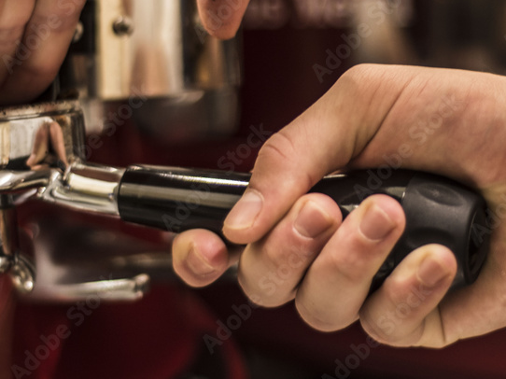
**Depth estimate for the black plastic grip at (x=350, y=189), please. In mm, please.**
around 341 mm

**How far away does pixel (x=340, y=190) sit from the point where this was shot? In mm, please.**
around 343 mm

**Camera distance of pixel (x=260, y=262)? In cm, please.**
around 35.7 cm

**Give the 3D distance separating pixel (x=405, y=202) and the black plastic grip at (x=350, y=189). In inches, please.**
around 0.8 in

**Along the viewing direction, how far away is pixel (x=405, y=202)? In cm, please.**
around 32.9 cm

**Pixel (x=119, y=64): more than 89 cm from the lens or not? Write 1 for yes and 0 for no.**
0

